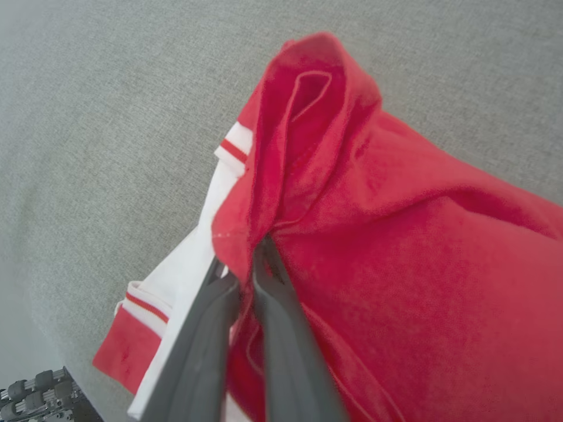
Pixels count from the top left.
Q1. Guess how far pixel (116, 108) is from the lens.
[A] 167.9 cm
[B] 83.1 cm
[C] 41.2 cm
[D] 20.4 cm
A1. [D]

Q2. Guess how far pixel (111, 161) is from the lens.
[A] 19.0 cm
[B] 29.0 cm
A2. [A]

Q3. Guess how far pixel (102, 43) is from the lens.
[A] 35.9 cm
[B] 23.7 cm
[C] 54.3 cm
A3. [B]

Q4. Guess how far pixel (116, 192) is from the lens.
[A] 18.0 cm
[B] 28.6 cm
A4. [A]

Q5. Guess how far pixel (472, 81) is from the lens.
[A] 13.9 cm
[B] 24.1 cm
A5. [A]

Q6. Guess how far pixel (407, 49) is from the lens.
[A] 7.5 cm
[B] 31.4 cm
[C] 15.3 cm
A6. [C]

